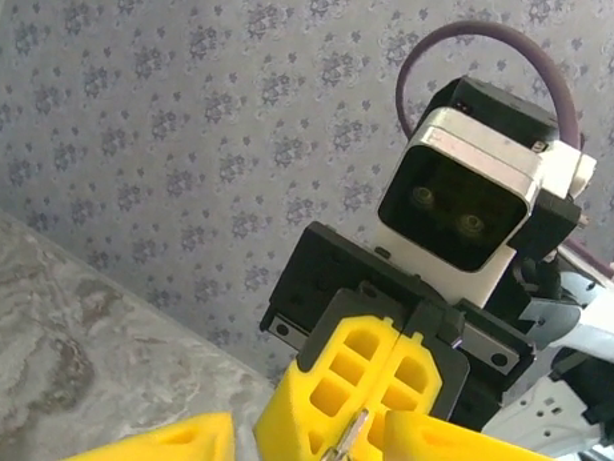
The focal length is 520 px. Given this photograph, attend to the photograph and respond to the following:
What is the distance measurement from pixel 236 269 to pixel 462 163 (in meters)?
0.67

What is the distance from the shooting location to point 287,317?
8.99 inches

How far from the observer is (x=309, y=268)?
0.21 meters

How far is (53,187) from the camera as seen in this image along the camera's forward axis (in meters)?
0.81

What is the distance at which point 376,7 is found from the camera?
2.168 feet

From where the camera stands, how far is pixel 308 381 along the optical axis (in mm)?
159

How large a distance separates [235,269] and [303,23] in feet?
1.20

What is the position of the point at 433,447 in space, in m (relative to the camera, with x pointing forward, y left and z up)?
(0.074, -0.018, -0.031)

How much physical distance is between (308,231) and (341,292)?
30mm

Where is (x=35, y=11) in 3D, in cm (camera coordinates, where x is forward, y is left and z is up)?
(73.0, 38.2, 30.8)

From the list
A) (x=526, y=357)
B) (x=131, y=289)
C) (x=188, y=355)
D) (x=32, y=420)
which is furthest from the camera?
(x=131, y=289)

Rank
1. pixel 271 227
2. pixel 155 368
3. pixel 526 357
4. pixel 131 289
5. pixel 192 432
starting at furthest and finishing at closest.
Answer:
pixel 131 289
pixel 271 227
pixel 155 368
pixel 526 357
pixel 192 432

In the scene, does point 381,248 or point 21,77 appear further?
point 21,77

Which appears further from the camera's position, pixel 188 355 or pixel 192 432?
pixel 188 355

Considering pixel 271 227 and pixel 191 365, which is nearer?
pixel 191 365

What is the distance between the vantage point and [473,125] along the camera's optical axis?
167 millimetres

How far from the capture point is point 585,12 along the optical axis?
2.056 feet

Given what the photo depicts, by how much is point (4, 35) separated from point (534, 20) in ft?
2.37

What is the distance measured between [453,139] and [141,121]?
0.67 metres

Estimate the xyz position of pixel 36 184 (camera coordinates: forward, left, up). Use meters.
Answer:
(0.819, 0.428, 0.073)

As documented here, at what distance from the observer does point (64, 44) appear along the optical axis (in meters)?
0.74

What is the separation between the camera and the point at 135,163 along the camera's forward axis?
2.557 ft

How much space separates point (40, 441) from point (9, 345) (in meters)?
0.13
